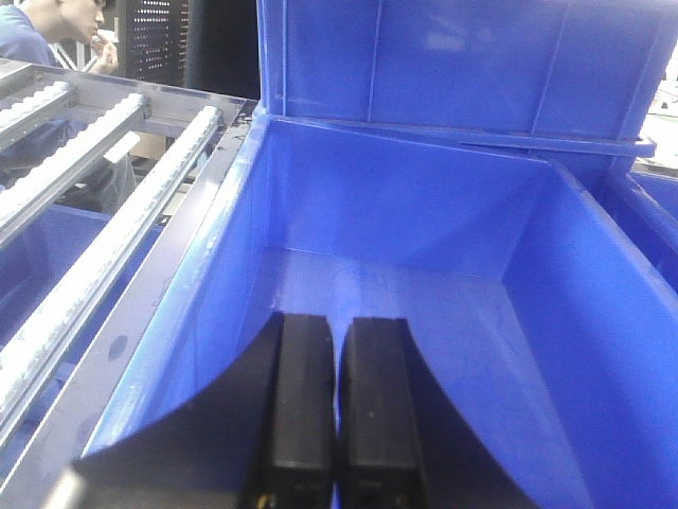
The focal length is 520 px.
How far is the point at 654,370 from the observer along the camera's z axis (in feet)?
1.24

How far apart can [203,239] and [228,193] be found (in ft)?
0.24

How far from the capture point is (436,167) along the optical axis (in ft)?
1.98

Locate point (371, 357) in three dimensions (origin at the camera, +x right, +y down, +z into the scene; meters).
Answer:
(0.008, 0.024, 0.097)

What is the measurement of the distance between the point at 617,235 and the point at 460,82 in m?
0.23

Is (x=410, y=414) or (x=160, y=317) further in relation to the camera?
(x=160, y=317)

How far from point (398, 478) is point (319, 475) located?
11 millimetres

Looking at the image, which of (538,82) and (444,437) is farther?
(538,82)

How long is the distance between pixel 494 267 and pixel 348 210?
7.83 inches

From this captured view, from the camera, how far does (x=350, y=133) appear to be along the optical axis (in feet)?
1.94

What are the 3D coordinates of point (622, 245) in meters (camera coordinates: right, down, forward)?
(0.248, 0.013, 0.443)

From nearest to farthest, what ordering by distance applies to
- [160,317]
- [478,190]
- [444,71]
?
[160,317] → [444,71] → [478,190]

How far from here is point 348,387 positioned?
0.300 feet

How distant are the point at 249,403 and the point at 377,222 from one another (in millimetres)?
561

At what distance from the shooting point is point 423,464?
0.238 feet

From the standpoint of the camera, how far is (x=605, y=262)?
45.7 cm

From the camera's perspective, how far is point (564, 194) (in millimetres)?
549

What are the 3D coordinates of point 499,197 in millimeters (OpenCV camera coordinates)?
(203, -37, 617)

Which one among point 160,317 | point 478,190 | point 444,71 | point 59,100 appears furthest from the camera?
point 59,100

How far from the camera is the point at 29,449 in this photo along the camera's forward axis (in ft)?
1.21

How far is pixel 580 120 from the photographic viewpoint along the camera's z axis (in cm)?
59.7

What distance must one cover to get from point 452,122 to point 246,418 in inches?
22.47
